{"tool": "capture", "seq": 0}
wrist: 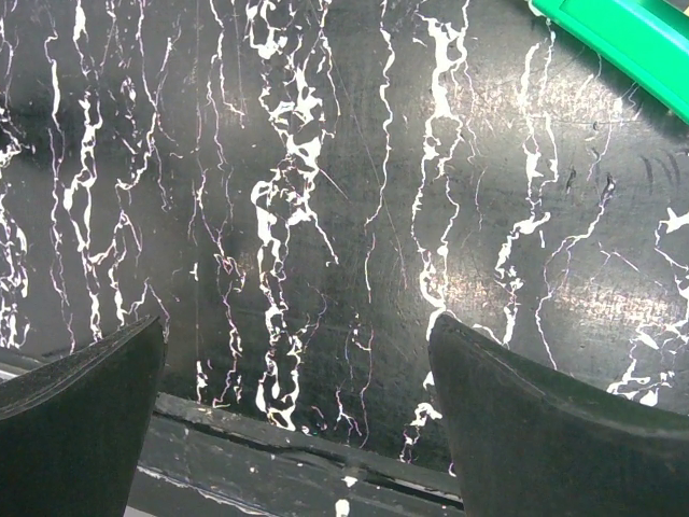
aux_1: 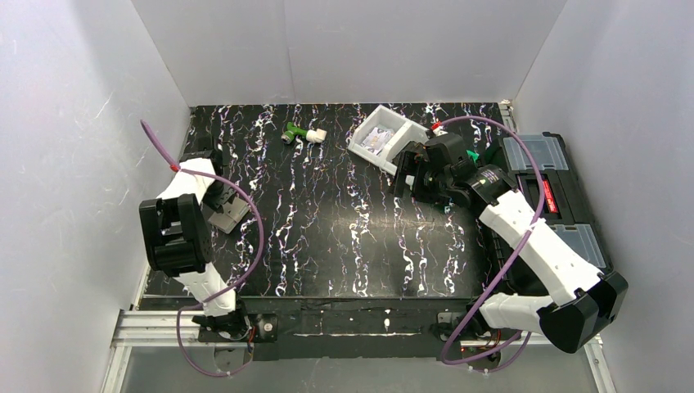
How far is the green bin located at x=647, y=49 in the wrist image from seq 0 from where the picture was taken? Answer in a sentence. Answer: I'd say 0.248 m.
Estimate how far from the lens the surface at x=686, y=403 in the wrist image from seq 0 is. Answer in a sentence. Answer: It's about 0.312 m away.
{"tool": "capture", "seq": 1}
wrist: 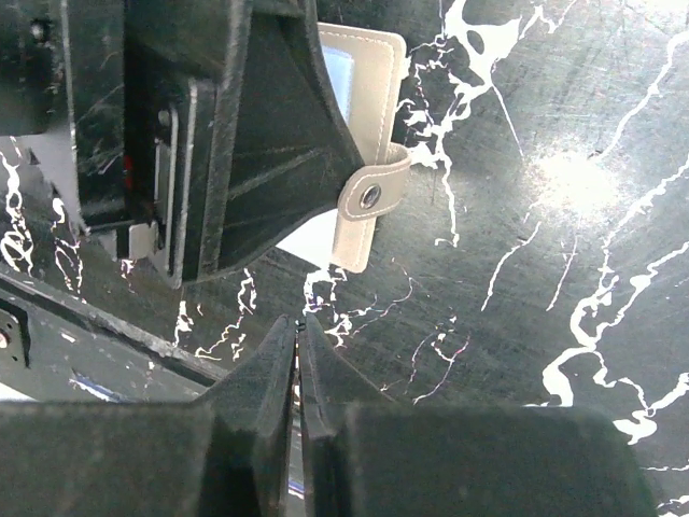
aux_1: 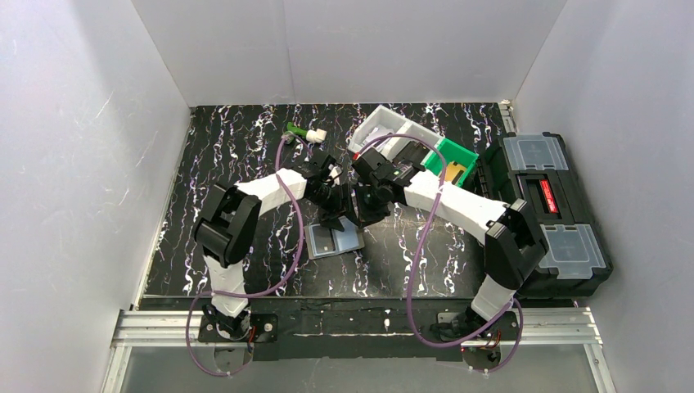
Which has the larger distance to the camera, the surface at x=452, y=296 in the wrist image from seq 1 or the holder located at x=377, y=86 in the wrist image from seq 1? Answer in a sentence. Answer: The surface at x=452, y=296 in the wrist image from seq 1 is more distant.
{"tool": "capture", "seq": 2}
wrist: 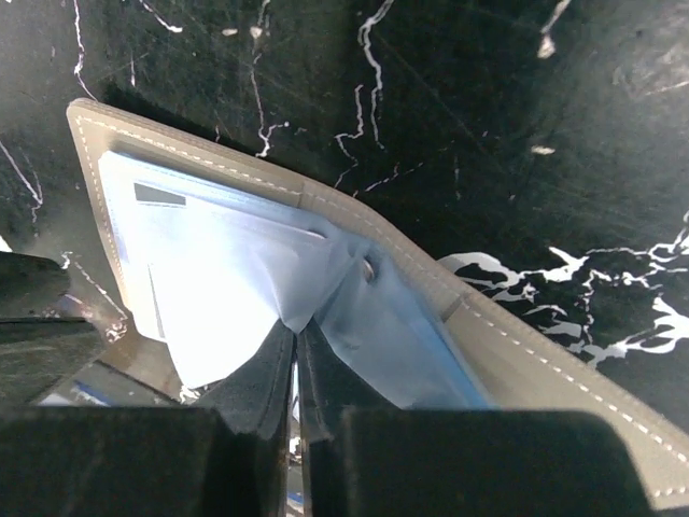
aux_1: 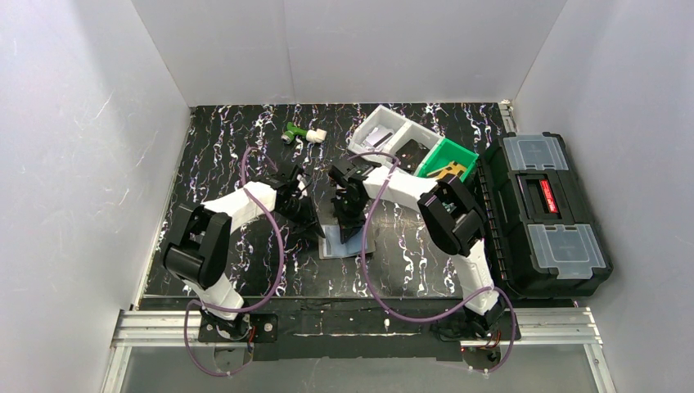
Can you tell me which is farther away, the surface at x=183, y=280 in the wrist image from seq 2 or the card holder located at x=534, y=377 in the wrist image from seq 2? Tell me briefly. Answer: the surface at x=183, y=280 in the wrist image from seq 2
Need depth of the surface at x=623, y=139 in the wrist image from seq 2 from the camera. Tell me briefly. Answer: Estimated at 0.078 m.
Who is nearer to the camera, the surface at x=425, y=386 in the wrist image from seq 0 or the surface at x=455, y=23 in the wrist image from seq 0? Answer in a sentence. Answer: The nearer one is the surface at x=455, y=23 in the wrist image from seq 0.
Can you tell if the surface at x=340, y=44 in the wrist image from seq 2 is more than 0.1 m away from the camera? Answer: No.
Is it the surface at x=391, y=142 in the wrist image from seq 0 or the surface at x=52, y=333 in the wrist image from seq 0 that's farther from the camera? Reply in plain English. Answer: Looks like the surface at x=52, y=333 in the wrist image from seq 0.
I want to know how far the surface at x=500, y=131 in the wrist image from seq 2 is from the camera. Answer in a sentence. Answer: It's 0.083 m away.
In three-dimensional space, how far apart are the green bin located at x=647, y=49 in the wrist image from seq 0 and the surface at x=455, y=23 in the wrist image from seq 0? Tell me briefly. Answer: About 0.111 m apart.
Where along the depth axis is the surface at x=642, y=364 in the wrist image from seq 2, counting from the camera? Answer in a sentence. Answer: That's 0.115 m.
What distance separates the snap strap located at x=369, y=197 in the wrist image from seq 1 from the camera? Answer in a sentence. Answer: That's 0.172 m.
